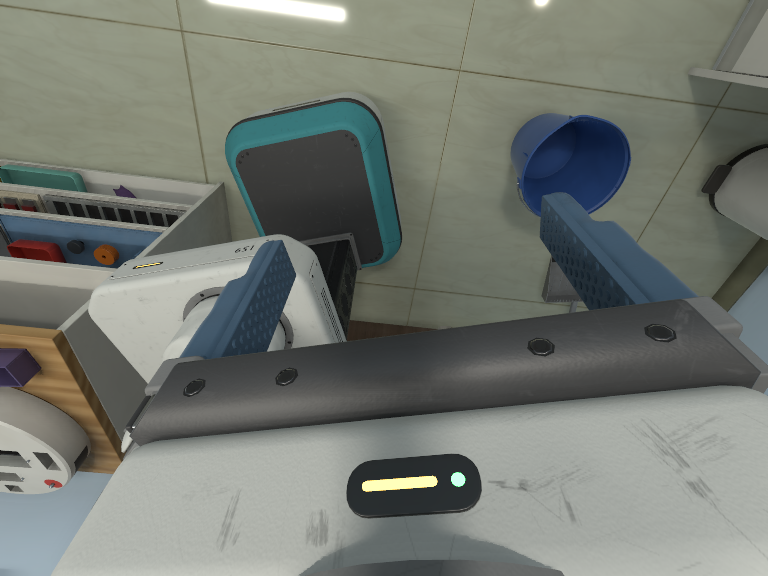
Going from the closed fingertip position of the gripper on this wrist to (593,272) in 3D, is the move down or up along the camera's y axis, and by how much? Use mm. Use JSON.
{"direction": "down", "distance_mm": 17}

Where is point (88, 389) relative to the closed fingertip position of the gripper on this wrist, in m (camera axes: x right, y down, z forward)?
(-0.608, 0.227, 0.579)

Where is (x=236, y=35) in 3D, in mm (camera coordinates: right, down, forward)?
(-418, -716, 1040)

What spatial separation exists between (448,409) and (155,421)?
0.057 m

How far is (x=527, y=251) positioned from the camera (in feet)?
4.686

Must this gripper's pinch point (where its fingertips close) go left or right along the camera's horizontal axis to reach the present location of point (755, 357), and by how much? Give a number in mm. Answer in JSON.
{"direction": "right", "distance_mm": 63}

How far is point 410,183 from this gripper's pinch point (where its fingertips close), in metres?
1.172

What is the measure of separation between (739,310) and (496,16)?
1.425 metres

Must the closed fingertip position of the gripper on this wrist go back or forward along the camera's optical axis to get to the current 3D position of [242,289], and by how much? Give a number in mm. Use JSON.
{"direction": "back", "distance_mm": 30}

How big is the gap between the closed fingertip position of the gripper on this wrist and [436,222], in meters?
1.237

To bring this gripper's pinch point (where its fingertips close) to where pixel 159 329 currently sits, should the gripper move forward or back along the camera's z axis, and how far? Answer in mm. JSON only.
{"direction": "forward", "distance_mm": 403}

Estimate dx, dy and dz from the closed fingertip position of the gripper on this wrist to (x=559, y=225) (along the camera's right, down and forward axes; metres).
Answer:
(0.053, -0.001, -0.028)

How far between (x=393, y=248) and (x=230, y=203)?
25.30 inches

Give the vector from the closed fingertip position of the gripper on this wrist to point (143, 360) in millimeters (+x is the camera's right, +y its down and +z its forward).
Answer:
(-409, 142, 445)

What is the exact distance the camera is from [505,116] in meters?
1.148

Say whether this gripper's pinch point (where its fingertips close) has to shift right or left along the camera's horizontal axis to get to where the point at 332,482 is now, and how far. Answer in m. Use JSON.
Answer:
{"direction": "left", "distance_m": 0.019}

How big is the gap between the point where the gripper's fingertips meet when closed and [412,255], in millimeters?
1297

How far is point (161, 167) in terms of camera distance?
1266mm

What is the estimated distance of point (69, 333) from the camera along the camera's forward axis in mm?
677

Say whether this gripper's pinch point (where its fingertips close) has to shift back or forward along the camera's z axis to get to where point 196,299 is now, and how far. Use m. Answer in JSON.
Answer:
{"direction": "forward", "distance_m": 0.365}
